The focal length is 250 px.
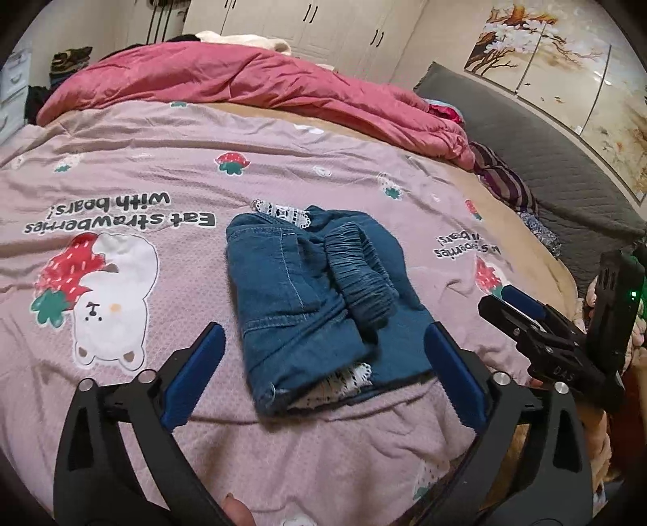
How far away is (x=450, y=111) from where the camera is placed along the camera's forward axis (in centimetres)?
127.3

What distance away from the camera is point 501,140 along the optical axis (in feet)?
3.853

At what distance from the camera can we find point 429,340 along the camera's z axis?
0.345 feet

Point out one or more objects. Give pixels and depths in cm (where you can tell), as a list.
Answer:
- pink strawberry-print bedspread (161, 174): 27.4 cm
- grey headboard (545, 141)

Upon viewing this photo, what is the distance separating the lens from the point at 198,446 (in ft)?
0.385

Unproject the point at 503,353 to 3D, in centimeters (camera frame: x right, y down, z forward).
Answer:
(25.9, 13.7, 26.6)

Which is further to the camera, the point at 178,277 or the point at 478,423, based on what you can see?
the point at 178,277

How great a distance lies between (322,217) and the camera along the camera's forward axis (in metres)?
0.299

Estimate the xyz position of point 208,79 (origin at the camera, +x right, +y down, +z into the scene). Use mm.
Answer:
(-333, -519, 528)

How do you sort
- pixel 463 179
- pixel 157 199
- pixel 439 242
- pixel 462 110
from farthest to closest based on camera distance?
pixel 462 110 → pixel 463 179 → pixel 439 242 → pixel 157 199

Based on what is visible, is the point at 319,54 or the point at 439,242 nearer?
the point at 439,242

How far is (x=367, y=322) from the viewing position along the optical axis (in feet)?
0.578

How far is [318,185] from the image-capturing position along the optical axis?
38.7 cm

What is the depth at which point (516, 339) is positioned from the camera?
125mm

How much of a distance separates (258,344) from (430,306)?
0.724 feet

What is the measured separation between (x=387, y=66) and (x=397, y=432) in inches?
128.19

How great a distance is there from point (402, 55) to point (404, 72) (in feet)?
0.874

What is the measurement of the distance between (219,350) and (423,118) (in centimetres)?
116.8
